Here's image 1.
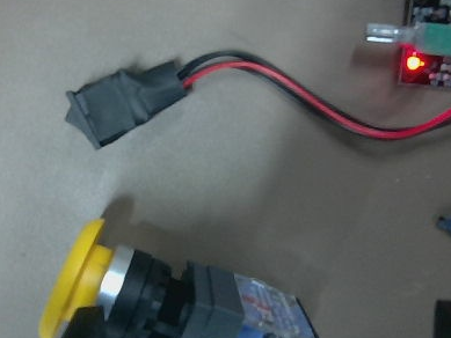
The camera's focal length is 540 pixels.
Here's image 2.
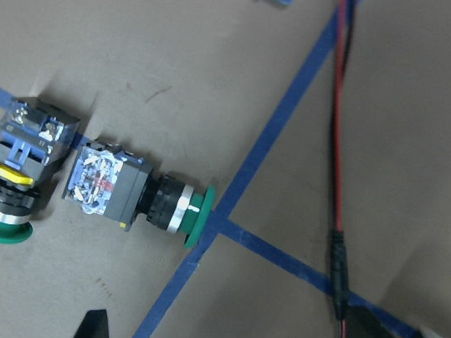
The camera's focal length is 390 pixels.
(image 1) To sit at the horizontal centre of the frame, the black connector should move right.
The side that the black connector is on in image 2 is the right.
